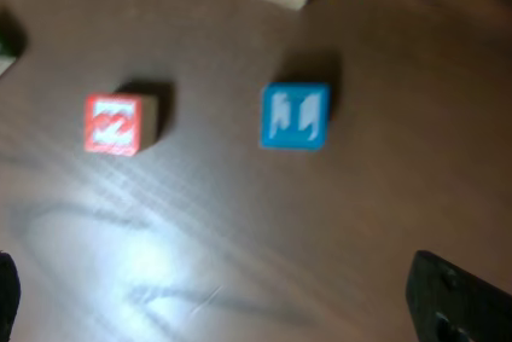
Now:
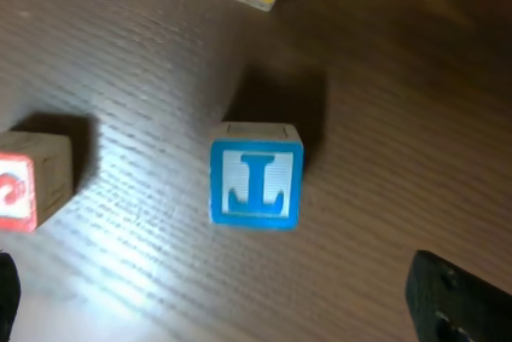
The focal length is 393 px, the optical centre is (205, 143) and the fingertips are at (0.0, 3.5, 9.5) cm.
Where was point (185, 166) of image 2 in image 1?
[240, 117]
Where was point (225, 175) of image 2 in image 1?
[272, 111]
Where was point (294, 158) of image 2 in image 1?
[322, 98]
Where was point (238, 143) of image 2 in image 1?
[283, 87]
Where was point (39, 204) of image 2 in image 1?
[139, 136]
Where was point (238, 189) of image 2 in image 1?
[281, 120]
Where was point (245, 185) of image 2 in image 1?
[286, 117]
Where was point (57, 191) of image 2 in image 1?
[147, 134]
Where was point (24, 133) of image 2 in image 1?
[126, 92]
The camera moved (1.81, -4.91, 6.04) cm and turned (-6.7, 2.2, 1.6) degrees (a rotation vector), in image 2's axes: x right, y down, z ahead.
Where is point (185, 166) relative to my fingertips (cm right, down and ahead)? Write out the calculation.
Same point in image 1: (240, 117)
Lens distortion: small
With the camera's turn undone = (240, 117) rotated by (6.7, -2.2, -1.6) degrees = (224, 70)
Shift in y = 70 - 166 = -96 px
Pixels from centre = 70 - 143 = -73 px
Depth = (focal length × move down - pixels from centre × move ahead) / shift = (393 × (-4.91) - (-73) × 6.04) / (-96) = (-1929.63 - (-440.92)) / (-96) = -1488.71 / (-96) = 15.5 cm
Right of the camera = (x - centre x) × depth / focal length = (185 - 205) × 15.5 / 393 = -0.8 cm
Down from the camera = (y - centre y) × depth / focal length = (166 - 143) × 15.5 / 393 = 0.9 cm
Offset = (right, down, depth) - fingertips = (-0.8, 0.9, 15.5) - (0.0, 3.5, 9.5) = (-0.8, -2.6, 6.0) cm
Would the fingertips close on that exact spot? no
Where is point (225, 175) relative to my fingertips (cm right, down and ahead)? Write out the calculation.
Same point in image 1: (272, 111)
Lens distortion: small
With the camera's turn undone = (272, 111) rotated by (6.7, -2.2, -1.6) degrees = (256, 63)
Shift in y = 63 - 175 = -112 px
Pixels from centre = 63 - 143 = -80 px
Depth = (focal length × move down - pixels from centre × move ahead) / shift = (393 × (-4.91) - (-80) × 6.04) / (-112) = (-1929.63 - (-483.2)) / (-112) = -1446.43 / (-112) = 12.9 cm
Right of the camera = (x - centre x) × depth / focal length = (225 - 205) × 12.9 / 393 = 0.7 cm
Down from the camera = (y - centre y) × depth / focal length = (175 - 143) × 12.9 / 393 = 1.1 cm
Offset = (right, down, depth) - fingertips = (0.7, 1.1, 12.9) - (0.0, 3.5, 9.5) = (0.7, -2.4, 3.4) cm
Would the fingertips close on that exact spot? no
